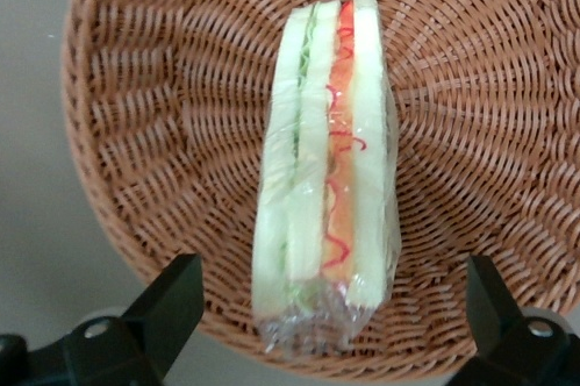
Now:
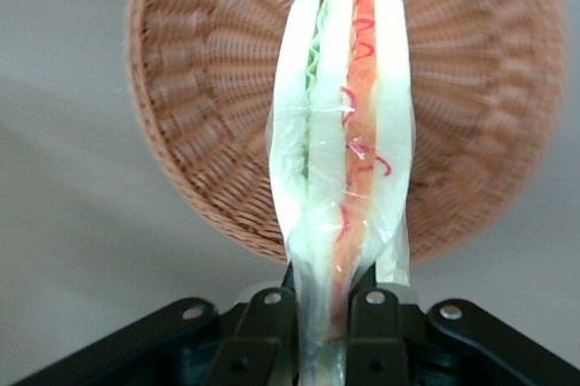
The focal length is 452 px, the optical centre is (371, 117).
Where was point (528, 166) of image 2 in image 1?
[558, 307]
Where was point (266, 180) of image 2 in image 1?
[214, 213]
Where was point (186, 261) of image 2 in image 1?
[79, 275]
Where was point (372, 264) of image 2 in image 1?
moved
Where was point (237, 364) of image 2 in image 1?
on the gripper
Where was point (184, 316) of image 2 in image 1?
on the gripper
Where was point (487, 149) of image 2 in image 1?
[507, 261]
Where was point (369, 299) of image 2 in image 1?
on the gripper
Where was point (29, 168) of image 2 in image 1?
out of view
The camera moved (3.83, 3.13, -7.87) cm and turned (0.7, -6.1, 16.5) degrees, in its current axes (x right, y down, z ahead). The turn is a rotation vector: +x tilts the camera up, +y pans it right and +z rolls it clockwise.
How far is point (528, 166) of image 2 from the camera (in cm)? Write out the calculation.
In image 1: (558, 307)
Lens distortion: small
With the camera's turn undone = (558, 307) rotated by (-0.7, 6.1, -16.5) degrees = (669, 253)
Parallax in x = 669 - 528 = 141 px
Pixels from centre = 669 - 371 = 298 px
Depth = (focal length × move right - pixels from centre × move ahead) / parallax = (452 × 3.83 - 298 × (-7.87)) / 141 = (1731.16 - (-2345.26)) / 141 = 4076.42 / 141 = 28.9 cm
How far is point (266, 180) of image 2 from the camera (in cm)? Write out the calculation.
In image 1: (214, 213)
Lens distortion: small
With the camera's turn undone = (214, 213) rotated by (-0.7, 6.1, -16.5) degrees = (298, 249)
Parallax in y = 249 - 180 = 69 px
Pixels from centre = 249 - 117 = 132 px
Depth = (focal length × move down - pixels from centre × move ahead) / parallax = (452 × 3.13 - 132 × (-7.87)) / 69 = (1414.76 - (-1038.84)) / 69 = 2453.6 / 69 = 35.6 cm
